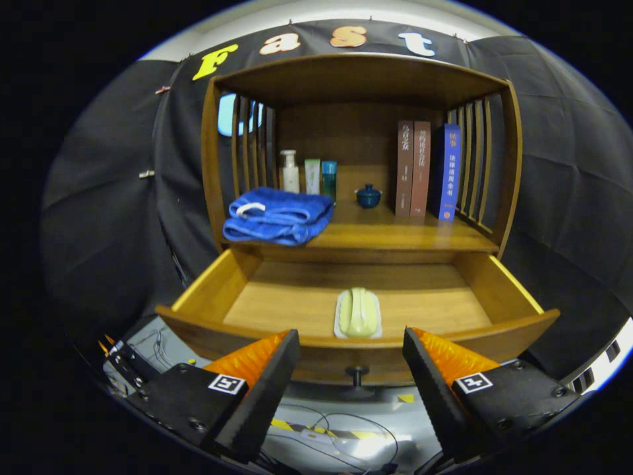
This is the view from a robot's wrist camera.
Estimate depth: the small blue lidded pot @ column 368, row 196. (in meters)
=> 0.529 meters.
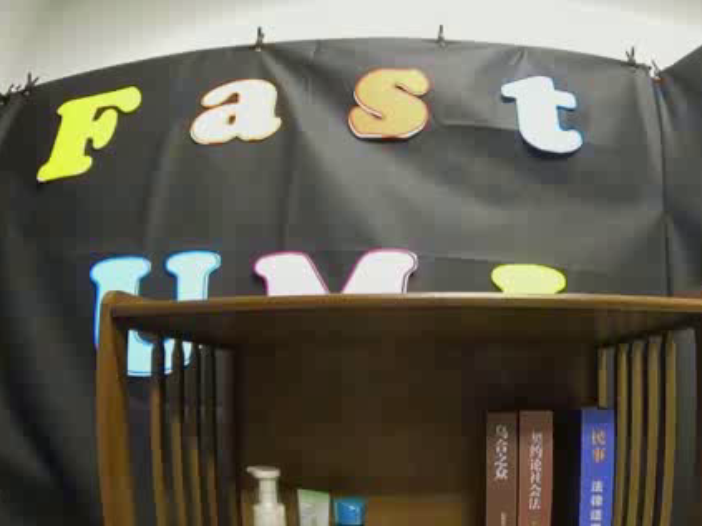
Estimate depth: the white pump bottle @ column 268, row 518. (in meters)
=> 0.606 meters.
